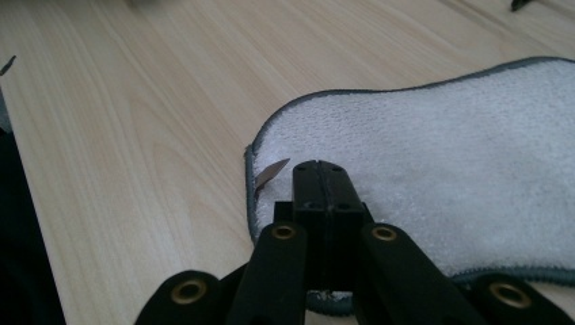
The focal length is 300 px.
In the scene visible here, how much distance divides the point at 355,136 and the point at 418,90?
0.042 meters

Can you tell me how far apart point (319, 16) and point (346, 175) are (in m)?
0.131

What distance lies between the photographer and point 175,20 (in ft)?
0.667

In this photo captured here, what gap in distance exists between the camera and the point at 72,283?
0.132 meters

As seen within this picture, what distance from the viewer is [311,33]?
0.178 metres

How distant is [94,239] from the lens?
0.140m

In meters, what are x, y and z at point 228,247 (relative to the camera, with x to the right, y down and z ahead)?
(-0.026, 0.037, 0.129)

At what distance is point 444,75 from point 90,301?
0.653 ft

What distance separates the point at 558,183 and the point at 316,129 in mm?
104

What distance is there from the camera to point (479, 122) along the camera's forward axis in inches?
5.40

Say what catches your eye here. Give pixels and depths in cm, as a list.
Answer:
- cloth (463, 168): 12.9 cm
- small brown tag (269, 175): 14.1 cm

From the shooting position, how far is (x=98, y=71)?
0.633 feet

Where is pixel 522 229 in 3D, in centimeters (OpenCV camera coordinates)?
(9.3, 2.7, 11.5)

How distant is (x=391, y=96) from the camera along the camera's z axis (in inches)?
5.93

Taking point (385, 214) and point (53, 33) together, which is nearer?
point (385, 214)

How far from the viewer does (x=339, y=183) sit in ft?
0.290

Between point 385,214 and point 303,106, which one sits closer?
point 385,214

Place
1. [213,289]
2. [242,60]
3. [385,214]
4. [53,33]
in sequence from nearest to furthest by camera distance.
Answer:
[213,289]
[385,214]
[242,60]
[53,33]
